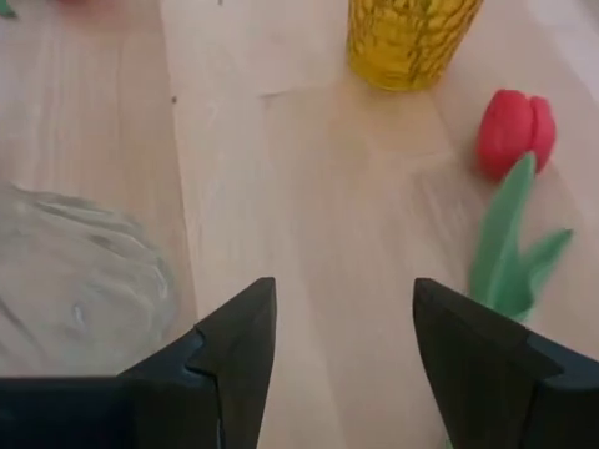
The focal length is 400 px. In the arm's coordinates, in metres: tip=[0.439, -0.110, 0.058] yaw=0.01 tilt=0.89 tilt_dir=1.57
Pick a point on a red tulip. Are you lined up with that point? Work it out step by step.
Red tulip: pixel (518, 126)
Going straight down, the gripper lands at: (332, 347)
Error right in the picture ≈ 0.085 m
Error up in the picture ≈ 0.090 m
Picture right, in the arm's axes = (cos(yaw), sin(yaw)) = (cos(0.01), sin(0.01)) = (1.000, 0.010)
Picture up, in the arm's axes = (-sin(yaw), cos(yaw)) = (-0.010, 1.000)
Move = error right * picture right + error up * picture up = 0.085 * (1.000, 0.010) + 0.090 * (-0.010, 1.000) = (0.084, 0.091) m
Goal = tip + move = (0.439, -0.110) + (0.084, 0.091) = (0.523, -0.019) m
Length of the move = sqrt(0.084^2 + 0.091^2) = 0.124 m
Lined up (within 0.02 m)? 0.124 >= 0.02, so no
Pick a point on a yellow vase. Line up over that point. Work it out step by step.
Yellow vase: pixel (407, 33)
Going straight down, the gripper lands at: (332, 347)
Error right in the picture ≈ 0.037 m
Error up in the picture ≈ 0.138 m
Picture right, in the arm's axes = (cos(yaw), sin(yaw)) = (cos(0.01), sin(0.01)) = (1.000, 0.010)
Picture up, in the arm's axes = (-sin(yaw), cos(yaw)) = (-0.010, 1.000)
Move = error right * picture right + error up * picture up = 0.037 * (1.000, 0.010) + 0.138 * (-0.010, 1.000) = (0.036, 0.138) m
Goal = tip + move = (0.439, -0.110) + (0.036, 0.138) = (0.475, 0.028) m
Length of the move = sqrt(0.036^2 + 0.138^2) = 0.143 m
Lined up to begin with (within 0.02 m)? 0.143 >= 0.02, so no
